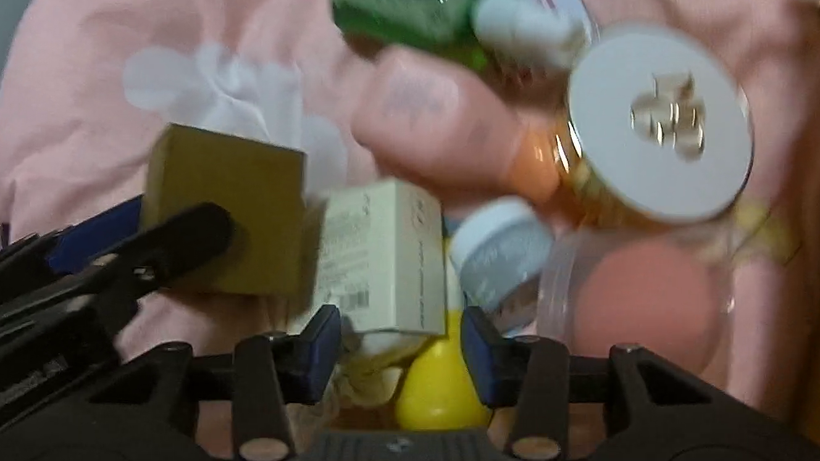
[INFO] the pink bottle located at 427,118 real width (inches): 1.6
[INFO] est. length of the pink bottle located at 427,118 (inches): 3.0
